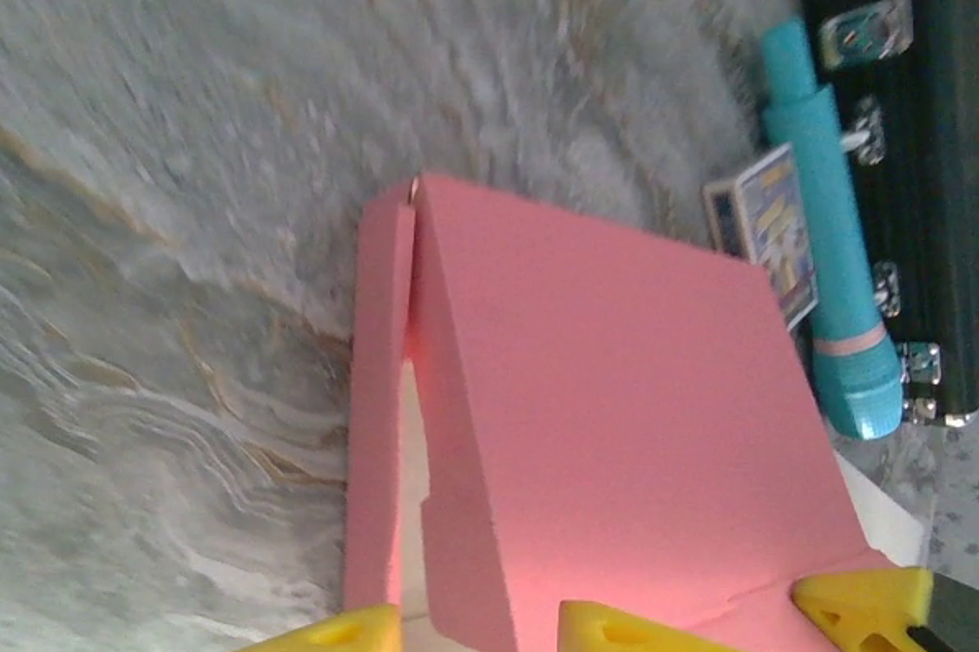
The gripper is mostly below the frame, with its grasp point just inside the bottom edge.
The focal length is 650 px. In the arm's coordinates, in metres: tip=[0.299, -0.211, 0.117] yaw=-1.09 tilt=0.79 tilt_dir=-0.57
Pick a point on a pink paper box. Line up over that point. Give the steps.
Pink paper box: pixel (626, 455)
Where the gripper would land: (217, 500)
Gap right in the image ~ 0.097 m
Gap up in the image ~ 0.009 m
Image right, in the arm's axes = (cos(yaw), sin(yaw)) = (cos(-1.09), sin(-1.09)) = (0.462, -0.887)
Image up, in the arm's axes = (-sin(yaw), cos(yaw)) = (0.887, 0.462)
Move = gap right * image right + gap up * image up = 0.097 * (0.462, -0.887) + 0.009 * (0.887, 0.462) = (0.053, -0.082) m
New position = tip + move = (0.299, -0.211) + (0.053, -0.082) = (0.352, -0.293) m
Distance to move = sqrt(0.053**2 + (-0.082)**2) = 0.098 m
Lined up to begin with (within 0.02 m)? 0.098 >= 0.02, so no
